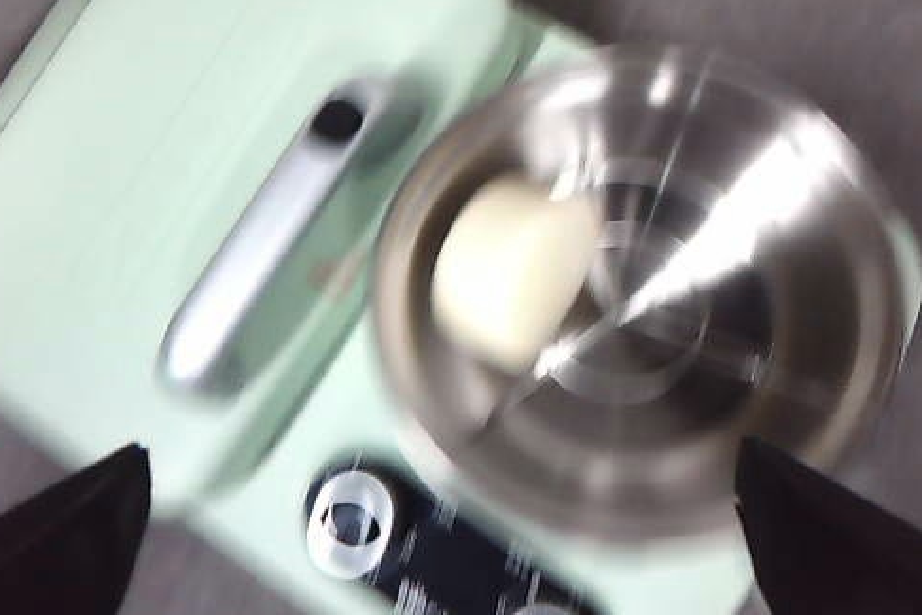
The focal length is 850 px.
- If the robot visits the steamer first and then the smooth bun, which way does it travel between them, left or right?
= left
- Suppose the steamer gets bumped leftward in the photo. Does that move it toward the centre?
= yes
